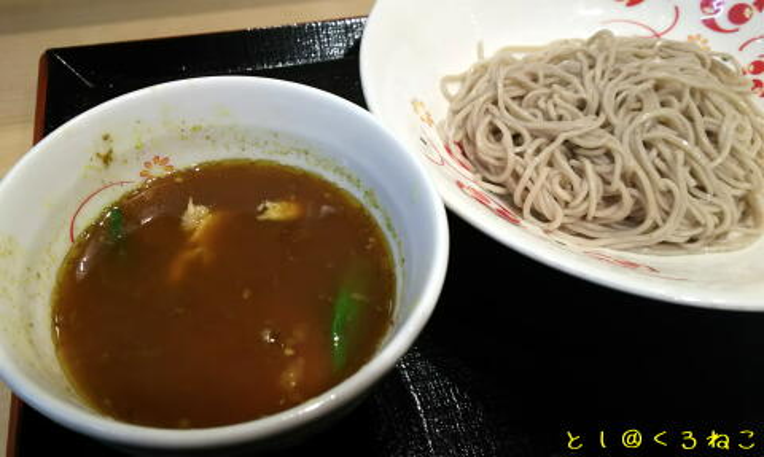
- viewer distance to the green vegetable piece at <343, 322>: 0.242 meters
